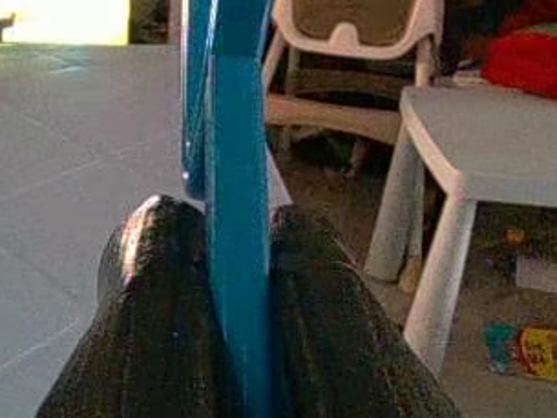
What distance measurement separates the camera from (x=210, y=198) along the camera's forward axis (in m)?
0.080

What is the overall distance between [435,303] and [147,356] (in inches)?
49.13

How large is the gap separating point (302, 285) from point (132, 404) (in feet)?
0.073

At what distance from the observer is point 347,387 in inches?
2.58

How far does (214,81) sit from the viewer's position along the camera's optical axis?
0.277 feet

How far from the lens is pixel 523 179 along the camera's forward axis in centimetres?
117.7

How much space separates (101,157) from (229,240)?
14.15 inches

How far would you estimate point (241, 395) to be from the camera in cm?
7.0

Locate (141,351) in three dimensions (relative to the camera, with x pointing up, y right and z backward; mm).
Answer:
(-13, -12, -65)

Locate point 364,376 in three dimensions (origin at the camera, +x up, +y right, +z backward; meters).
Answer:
(-0.015, 0.007, -0.067)

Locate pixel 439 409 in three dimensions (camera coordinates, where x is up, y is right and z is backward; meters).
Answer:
(-0.018, 0.014, -0.068)

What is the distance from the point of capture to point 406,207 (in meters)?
1.649

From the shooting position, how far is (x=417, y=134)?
1.400 meters

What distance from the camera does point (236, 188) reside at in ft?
0.260

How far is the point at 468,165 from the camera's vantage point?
120.7 cm

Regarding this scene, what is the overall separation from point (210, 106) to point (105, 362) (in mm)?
32
